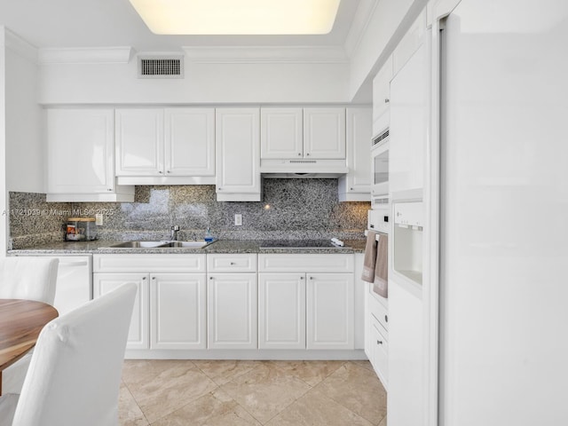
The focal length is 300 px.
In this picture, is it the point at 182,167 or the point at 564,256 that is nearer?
the point at 564,256

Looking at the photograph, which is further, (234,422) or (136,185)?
(136,185)

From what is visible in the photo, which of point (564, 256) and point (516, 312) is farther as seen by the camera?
point (516, 312)

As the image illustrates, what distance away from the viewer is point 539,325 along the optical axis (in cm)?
56

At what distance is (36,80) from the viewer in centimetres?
261

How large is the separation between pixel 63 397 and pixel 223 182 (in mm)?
2016

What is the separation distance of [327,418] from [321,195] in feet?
6.12

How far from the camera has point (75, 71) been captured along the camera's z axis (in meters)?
2.61

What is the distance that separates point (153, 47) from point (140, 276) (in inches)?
76.0

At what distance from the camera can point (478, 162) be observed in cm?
74

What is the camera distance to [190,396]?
1.98 meters

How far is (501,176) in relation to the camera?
0.66 metres

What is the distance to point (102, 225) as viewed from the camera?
3020 mm

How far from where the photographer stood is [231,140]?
8.73 feet

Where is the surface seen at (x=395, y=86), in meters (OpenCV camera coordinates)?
(0.47, -0.53, 1.25)

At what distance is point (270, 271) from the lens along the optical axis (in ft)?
7.88

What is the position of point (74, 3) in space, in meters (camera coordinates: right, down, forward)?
(-1.42, -1.41, 2.00)

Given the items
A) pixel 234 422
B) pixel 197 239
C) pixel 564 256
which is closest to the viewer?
pixel 564 256

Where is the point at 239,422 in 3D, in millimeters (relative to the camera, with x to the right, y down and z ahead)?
(-263, 1230, 1740)

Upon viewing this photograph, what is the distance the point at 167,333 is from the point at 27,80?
8.02 feet

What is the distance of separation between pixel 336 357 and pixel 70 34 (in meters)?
3.37

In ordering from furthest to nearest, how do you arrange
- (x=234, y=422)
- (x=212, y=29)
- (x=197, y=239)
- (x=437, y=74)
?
1. (x=197, y=239)
2. (x=212, y=29)
3. (x=234, y=422)
4. (x=437, y=74)

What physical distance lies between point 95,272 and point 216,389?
134 cm
